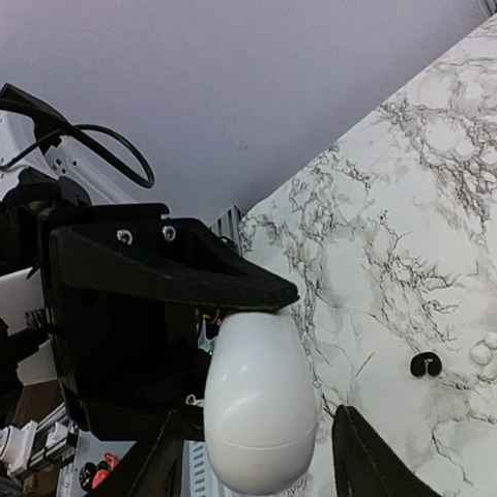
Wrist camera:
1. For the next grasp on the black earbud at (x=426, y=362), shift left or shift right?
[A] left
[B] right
B
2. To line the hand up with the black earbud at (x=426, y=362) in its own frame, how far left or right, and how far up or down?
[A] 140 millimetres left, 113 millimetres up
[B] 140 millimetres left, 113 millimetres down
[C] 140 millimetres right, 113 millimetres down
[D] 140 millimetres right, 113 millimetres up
C
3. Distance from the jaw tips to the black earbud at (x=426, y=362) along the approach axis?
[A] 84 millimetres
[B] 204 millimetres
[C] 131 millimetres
C
